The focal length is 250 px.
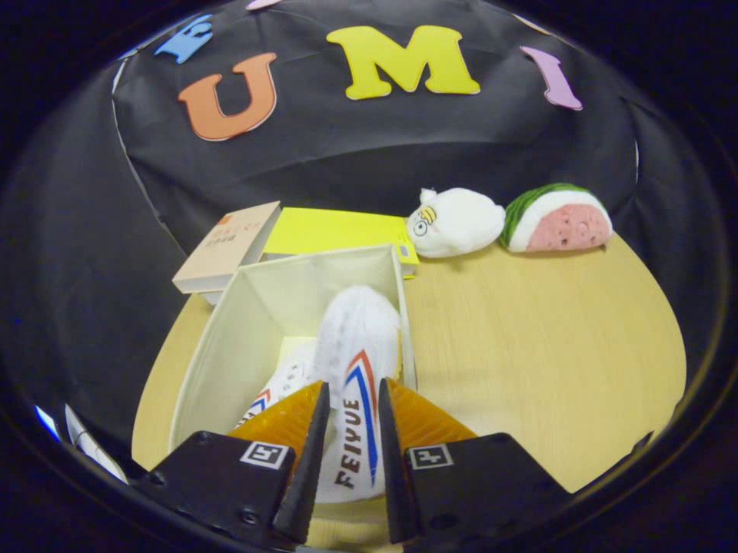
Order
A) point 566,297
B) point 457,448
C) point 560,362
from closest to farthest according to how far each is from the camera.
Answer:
point 457,448, point 560,362, point 566,297

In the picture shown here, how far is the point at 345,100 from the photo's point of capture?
17.72 inches

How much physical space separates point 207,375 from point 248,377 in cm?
7.3

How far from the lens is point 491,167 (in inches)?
22.48

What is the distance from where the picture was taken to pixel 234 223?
474 millimetres

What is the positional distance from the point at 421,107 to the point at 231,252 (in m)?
0.575

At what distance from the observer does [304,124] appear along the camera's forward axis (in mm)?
488

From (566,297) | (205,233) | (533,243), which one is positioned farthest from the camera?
(205,233)

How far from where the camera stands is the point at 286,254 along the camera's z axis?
383 millimetres

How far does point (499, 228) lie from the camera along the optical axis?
15.92 inches

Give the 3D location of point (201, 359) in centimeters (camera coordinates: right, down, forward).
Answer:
(-15.0, 8.4, 17.2)

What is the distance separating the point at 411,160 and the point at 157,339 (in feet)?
3.291

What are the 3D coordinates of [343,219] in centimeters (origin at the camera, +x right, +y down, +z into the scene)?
(-5.1, -13.1, 48.2)

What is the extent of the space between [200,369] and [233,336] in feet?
0.220

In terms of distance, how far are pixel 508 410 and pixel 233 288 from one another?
0.362 metres

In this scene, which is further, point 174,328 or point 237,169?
point 237,169

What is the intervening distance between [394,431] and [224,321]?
8.25 inches

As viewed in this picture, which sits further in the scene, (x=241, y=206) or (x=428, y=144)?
(x=241, y=206)

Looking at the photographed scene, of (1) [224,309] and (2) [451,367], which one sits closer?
(1) [224,309]

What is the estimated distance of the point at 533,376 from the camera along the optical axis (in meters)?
0.245

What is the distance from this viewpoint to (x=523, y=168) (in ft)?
1.832

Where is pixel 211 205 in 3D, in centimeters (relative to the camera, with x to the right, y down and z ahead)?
(-47.2, -25.0, 60.5)

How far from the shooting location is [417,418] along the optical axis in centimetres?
9.5
